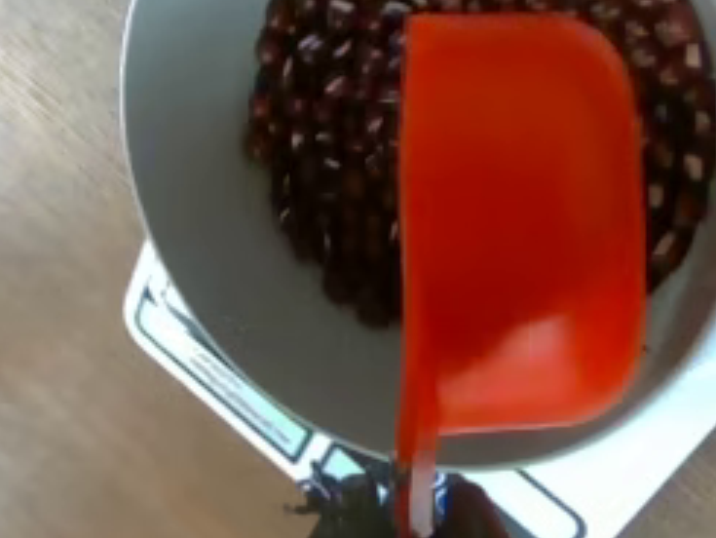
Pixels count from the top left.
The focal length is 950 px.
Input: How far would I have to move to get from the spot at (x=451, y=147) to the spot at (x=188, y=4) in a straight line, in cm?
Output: 9.7
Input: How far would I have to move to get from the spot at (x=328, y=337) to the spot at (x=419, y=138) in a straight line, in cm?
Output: 10.6
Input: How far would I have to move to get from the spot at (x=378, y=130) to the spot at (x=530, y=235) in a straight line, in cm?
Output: 9.9
